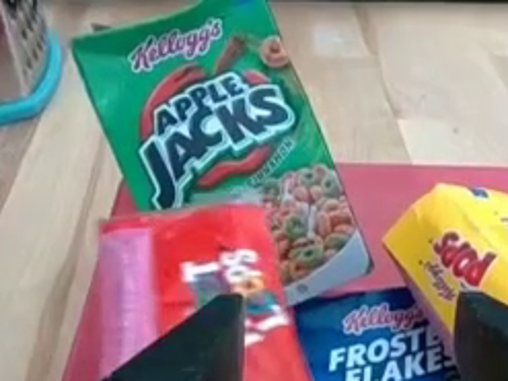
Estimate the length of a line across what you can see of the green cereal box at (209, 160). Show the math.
Real size: about 7.0 cm
Opposite edges: (132, 191), (314, 119)
Apparent size = sqrt((314 - 132)^2 + (191 - 119)^2) = 196 px
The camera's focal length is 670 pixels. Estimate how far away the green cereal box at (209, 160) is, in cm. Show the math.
Distance = focal length * real size / apparent size = 670 * 7.0 / 196 = 23.9 cm
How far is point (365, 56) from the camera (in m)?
0.52
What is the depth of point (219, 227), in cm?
16.2
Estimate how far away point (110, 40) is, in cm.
23.8
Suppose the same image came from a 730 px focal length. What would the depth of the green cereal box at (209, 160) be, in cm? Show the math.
Distance = focal length * real size / apparent size = 730 * 7.0 / 196 = 26.1 cm
